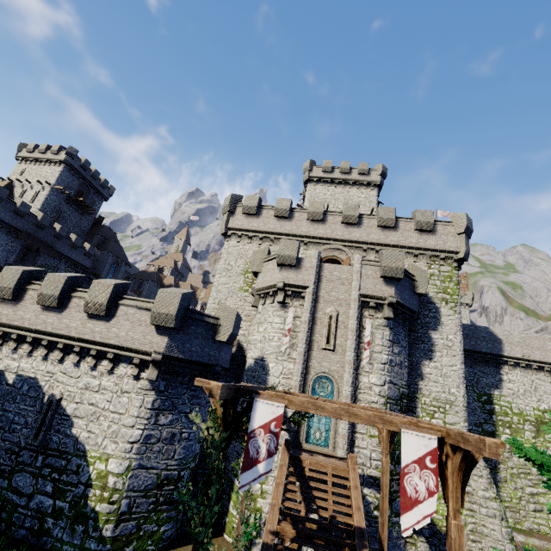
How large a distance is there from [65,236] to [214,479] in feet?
155

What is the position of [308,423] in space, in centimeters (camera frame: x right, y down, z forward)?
(192, 857, 1600)

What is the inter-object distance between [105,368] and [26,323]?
5.57m

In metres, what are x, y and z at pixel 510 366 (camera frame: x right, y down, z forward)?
(22.15, 8.58, 26.02)

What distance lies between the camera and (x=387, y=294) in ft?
58.3

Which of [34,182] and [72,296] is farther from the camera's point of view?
[34,182]

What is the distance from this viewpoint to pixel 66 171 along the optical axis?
47.4 metres

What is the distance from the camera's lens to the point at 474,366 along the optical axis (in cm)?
2645

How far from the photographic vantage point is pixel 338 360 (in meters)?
16.9

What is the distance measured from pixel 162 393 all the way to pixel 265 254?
1202cm

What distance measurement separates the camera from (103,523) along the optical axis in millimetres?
11742

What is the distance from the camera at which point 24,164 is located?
157 ft

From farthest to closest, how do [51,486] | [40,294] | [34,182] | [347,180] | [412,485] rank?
[34,182] → [347,180] → [40,294] → [51,486] → [412,485]

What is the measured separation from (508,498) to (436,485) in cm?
2516

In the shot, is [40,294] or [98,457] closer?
[98,457]

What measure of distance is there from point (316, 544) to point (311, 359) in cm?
889

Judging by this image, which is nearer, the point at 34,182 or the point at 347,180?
the point at 347,180

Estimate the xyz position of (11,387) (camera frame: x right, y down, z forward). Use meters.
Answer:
(-13.77, 5.86, 14.38)

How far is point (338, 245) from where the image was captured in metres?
23.5

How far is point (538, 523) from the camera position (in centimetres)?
2100

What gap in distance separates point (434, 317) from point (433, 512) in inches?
666

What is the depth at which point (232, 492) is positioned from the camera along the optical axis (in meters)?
15.6

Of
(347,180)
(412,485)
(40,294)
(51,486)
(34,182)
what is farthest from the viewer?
(34,182)
